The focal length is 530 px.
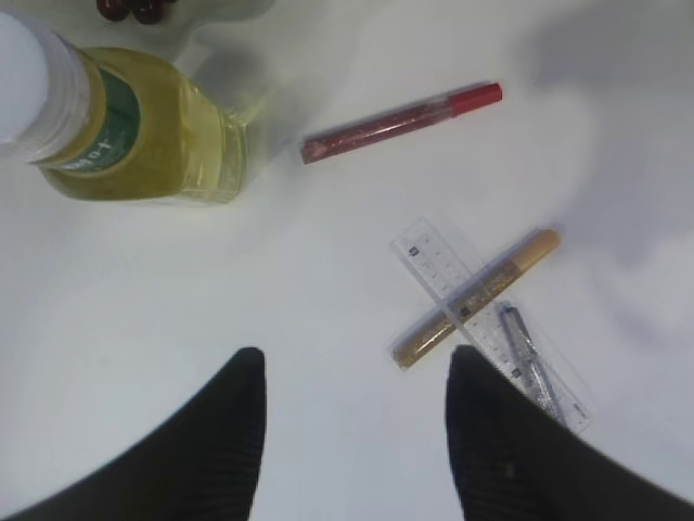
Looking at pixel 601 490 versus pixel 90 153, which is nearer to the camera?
pixel 601 490

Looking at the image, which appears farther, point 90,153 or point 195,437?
point 90,153

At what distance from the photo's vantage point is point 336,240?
1.137 feet

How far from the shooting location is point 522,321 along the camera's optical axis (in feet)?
1.13

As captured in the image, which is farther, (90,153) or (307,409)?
(307,409)

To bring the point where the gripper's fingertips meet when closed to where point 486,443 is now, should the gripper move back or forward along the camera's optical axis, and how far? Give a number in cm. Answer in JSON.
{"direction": "back", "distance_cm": 2.9}

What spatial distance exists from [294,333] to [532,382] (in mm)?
157

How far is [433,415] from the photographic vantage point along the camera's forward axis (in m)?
0.35

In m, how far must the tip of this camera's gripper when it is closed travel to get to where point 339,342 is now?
0.23

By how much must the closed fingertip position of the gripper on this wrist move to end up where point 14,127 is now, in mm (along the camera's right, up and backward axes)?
(-90, 62, -22)

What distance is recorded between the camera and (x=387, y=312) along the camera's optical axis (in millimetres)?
348

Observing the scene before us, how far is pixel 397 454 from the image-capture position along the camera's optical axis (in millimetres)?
352

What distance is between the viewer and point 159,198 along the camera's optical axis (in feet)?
0.73

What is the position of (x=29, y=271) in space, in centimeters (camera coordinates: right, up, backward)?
(-20.4, -1.9, -34.6)

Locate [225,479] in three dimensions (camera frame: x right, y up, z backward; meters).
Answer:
(-0.020, -0.038, -0.086)

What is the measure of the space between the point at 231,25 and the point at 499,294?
24.3cm

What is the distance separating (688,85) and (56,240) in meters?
0.42

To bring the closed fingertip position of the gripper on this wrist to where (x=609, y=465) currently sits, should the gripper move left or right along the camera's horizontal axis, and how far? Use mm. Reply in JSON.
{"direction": "right", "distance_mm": 34}

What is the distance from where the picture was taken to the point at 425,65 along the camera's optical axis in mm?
343

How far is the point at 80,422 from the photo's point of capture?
0.35 m

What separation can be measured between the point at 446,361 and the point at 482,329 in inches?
1.24

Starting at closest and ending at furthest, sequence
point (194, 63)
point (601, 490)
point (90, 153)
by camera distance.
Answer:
point (601, 490), point (90, 153), point (194, 63)

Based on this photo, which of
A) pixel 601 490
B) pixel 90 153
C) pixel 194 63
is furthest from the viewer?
pixel 194 63

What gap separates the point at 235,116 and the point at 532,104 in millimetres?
191

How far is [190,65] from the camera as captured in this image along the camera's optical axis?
13.44 inches

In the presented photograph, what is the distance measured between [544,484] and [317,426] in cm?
29.9

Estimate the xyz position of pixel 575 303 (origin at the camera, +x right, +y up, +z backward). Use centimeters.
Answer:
(14.8, -3.9, -34.9)
